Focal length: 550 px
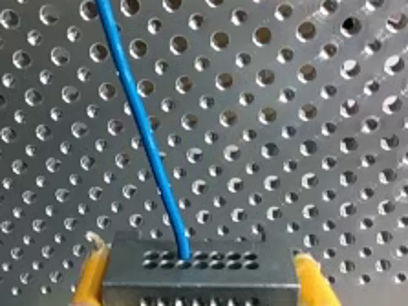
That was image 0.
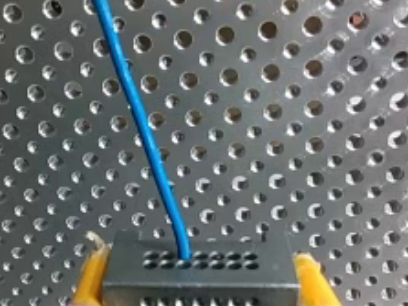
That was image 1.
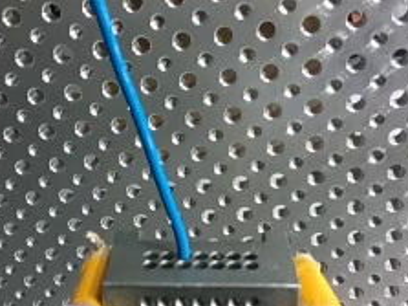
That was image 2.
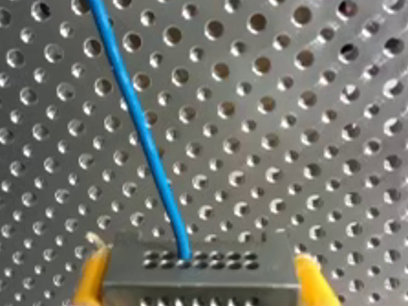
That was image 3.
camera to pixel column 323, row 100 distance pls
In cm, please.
Roughly 27.4 centimeters.
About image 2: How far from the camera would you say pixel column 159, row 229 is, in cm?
Roughly 31.9 centimeters.
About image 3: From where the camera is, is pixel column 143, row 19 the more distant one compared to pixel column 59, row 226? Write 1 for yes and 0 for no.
0
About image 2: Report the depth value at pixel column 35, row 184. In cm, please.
Roughly 31.1 centimeters.
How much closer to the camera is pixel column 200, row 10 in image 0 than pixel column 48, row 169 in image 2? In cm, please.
4.5 centimeters.
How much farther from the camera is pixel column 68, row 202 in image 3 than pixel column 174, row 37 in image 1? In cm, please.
4.7 centimeters.
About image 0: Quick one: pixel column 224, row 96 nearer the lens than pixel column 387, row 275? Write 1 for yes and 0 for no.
1
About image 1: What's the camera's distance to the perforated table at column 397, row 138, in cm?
Roughly 28.5 centimeters.
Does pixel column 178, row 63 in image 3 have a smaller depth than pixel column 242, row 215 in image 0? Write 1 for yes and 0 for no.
1
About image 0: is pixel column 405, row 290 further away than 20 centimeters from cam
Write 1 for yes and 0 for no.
1
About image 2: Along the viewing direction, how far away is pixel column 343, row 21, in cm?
Roughly 25.7 centimeters.
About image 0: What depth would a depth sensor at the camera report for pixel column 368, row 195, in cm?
Roughly 30.1 centimeters.
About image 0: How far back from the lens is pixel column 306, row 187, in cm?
Roughly 30.1 centimeters.
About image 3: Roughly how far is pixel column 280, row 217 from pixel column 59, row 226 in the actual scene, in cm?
Roughly 12.9 centimeters.
